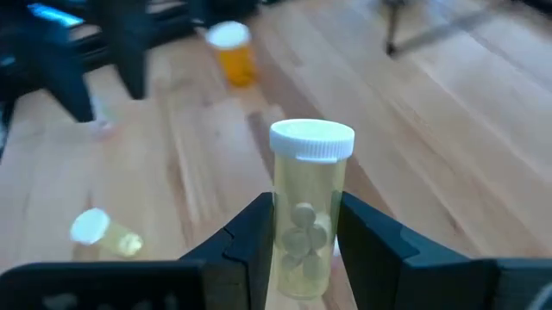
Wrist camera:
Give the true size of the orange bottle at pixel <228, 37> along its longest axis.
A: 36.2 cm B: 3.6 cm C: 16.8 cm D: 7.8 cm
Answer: D
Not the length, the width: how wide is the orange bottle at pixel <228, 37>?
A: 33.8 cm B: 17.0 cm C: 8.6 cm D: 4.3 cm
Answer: D
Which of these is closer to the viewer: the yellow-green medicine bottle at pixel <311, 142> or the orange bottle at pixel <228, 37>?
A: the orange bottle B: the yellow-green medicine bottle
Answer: B
